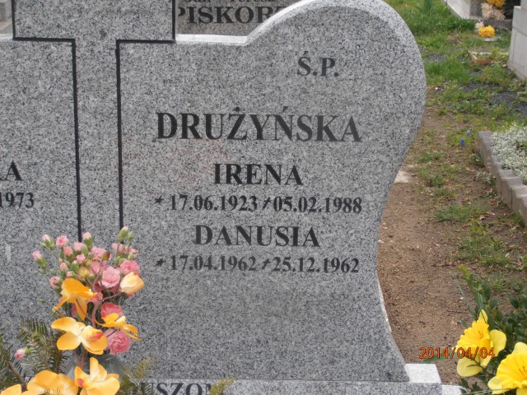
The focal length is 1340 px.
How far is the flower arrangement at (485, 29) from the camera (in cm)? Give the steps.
Edge pixels: (475, 30), (495, 30)
Actual size ≈ 12.5 cm
Size in pixels = 495 - 475 = 20 px
Distance from the camera = focal length × actual size / size in pixels = 1340 × 12.5 / 20 = 837.5 cm
